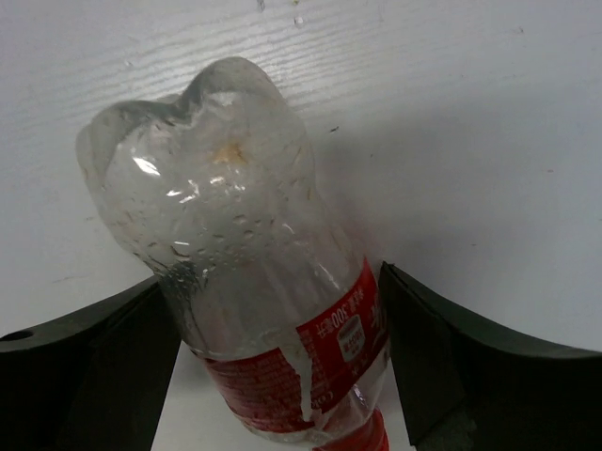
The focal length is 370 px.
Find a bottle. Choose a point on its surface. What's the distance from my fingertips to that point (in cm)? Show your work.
Where the fingertips would meet: pixel (285, 272), depth ~ 14.9 cm
Bottle: pixel (199, 178), depth ~ 10.0 cm
Ahead = object depth - fingertip depth = 10.0 - 14.9 = -4.9 cm
Right of the fingertips ~ -2.1 cm
Down from the fingertips ~ -3.1 cm
Total distance = sqrt(ahead**2 + right**2 + down**2) = sqrt((-4.9)**2 + (-2.1)**2 + (-3.1)**2) = 6.2 cm
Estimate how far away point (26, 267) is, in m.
0.150
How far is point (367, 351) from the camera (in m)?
0.118
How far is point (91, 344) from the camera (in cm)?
8.0
